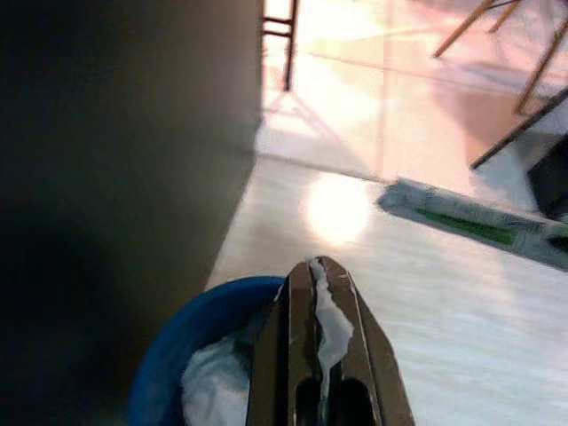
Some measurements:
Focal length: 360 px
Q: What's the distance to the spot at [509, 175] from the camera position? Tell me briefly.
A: The estimated depth of the spot at [509, 175] from the camera is 0.995 m.
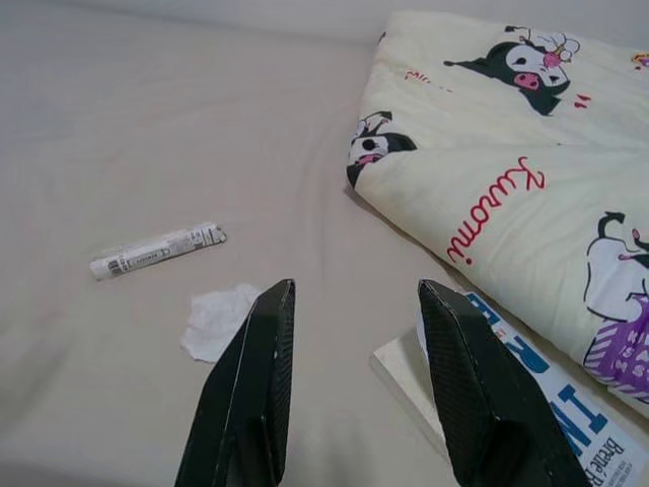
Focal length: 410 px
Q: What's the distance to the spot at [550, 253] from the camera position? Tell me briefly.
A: The estimated depth of the spot at [550, 253] from the camera is 0.407 m.
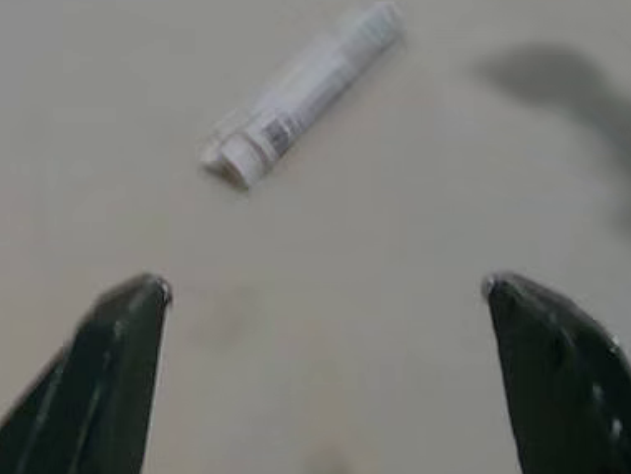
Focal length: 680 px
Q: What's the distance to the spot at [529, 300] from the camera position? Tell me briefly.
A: The estimated depth of the spot at [529, 300] from the camera is 0.100 m.
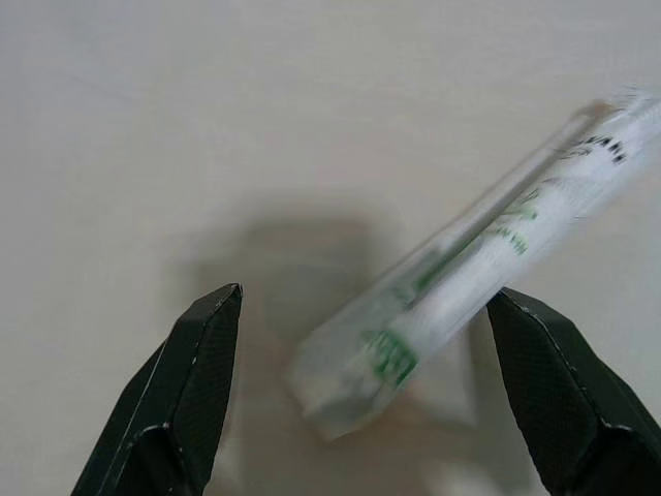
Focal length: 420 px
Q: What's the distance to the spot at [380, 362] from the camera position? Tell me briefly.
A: The estimated depth of the spot at [380, 362] from the camera is 0.091 m.
